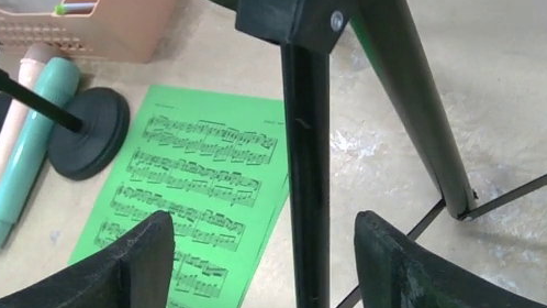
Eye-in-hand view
Right or left — which way should the gripper go to line up with the tripod leg at (384, 26)? right
As seen in the frame, on which horizontal side of the green page at (200, 163) are the fingertips? right
For reaching the tripod leg at (384, 26), does the green page at (200, 163) go up or down in the picture? up
When the green page at (200, 163) is moved over to the tripod leg at (384, 26), does it end up farther from the camera or closer to it? closer
